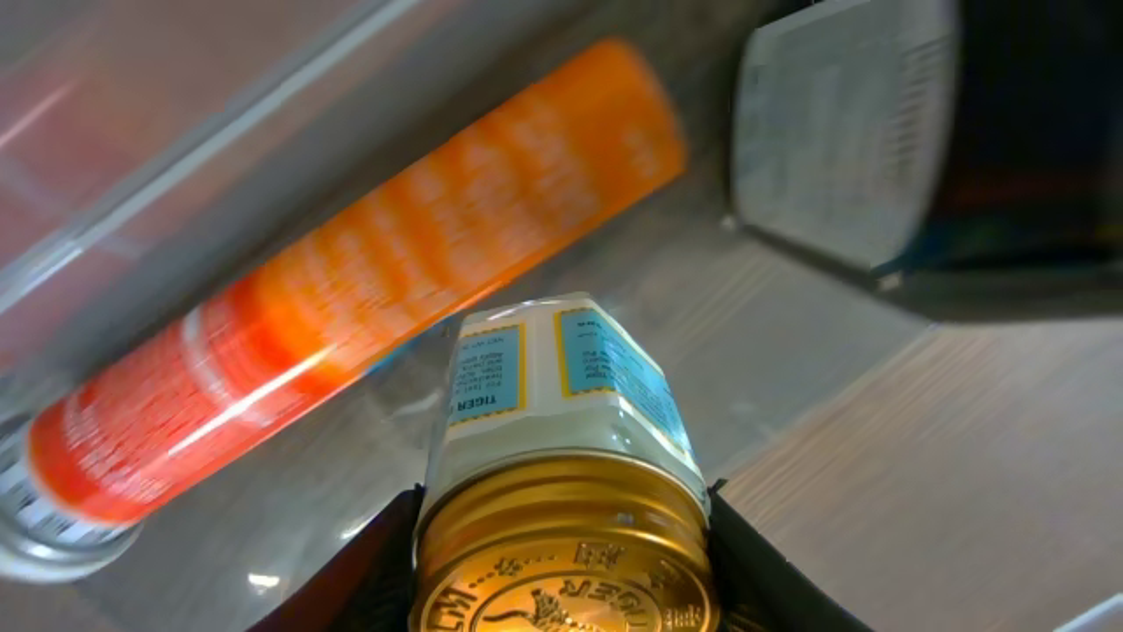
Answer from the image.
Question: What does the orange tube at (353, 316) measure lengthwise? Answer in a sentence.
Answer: Lengthwise, the orange tube at (353, 316) comes in at around 5.1 inches.

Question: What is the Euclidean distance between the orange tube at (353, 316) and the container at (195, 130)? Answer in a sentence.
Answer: Taking depth into account, the orange tube at (353, 316) and the container at (195, 130) are 2.2 inches apart.

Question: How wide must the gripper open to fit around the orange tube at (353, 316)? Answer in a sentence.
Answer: From the image, the width of the orange tube at (353, 316) is estimated at 1.0 inches.

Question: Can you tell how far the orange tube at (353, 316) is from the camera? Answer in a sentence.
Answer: The photo places the orange tube at (353, 316) at a depth of 3.8 inches.

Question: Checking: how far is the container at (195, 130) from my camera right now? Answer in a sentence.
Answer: The estimated depth of the container at (195, 130) from the camera is 4.5 inches.

